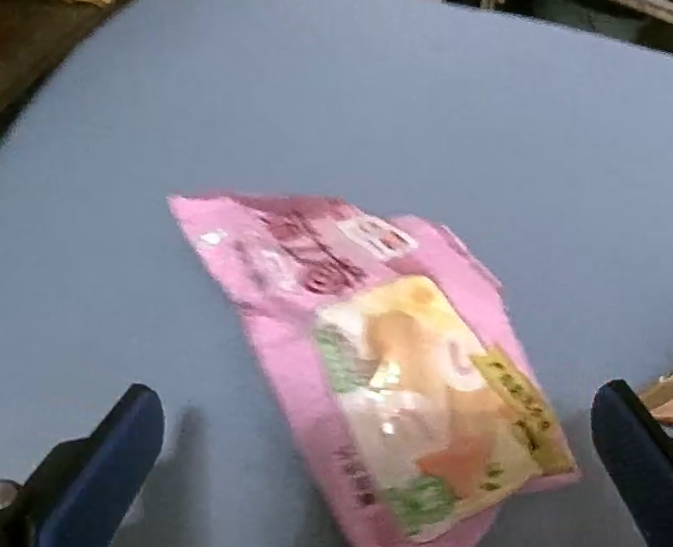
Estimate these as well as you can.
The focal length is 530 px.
**What's the camera's distance to the surface at (x=155, y=536) in cm? Roughly is fine. Digits only.**
12

**Please tell me the depth of the surface at (x=413, y=443) as seen from the camera. (Unit: cm) Roughly is fine. Digits only.**
11

**Is it the surface at (x=434, y=307) or the surface at (x=103, y=312) that's farther from the camera?**
surface at (x=103, y=312)

**Report the depth value at the surface at (x=581, y=62). (Unit: cm) Roughly is fine. Digits only.**
23

**For this photo, is the surface at (x=221, y=335) or the surface at (x=374, y=494) closer to the camera?**
surface at (x=374, y=494)

